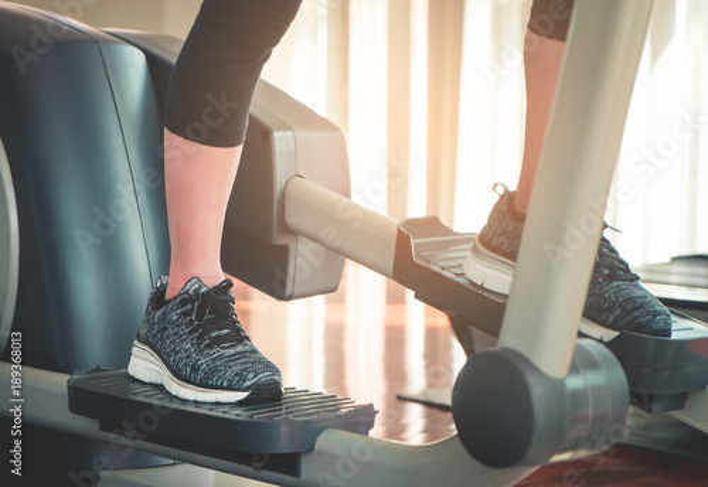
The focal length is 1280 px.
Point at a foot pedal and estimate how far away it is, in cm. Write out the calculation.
Position in the image: (215, 419)
Edge pixels: (71, 402), (366, 433)
Size in the image = √((366 - 71)² + (433 - 402)²) = 297 px
Actual size ≈ 34.6 cm
Depth = focal length · actual size / size in the image = 1280 · 34.6 / 297 = 149.1 cm
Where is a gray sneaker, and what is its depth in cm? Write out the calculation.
Position in the image: (602, 292)
Edge pixels: (479, 235), (670, 326)
Size in the image = √((670 - 479)² + (326 - 235)²) = 212 px
Actual size ≈ 25.6 cm
Depth = focal length · actual size / size in the image = 1280 · 25.6 / 212 = 154.6 cm
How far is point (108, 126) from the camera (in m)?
1.807
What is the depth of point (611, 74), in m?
1.222
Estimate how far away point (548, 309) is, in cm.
123.7
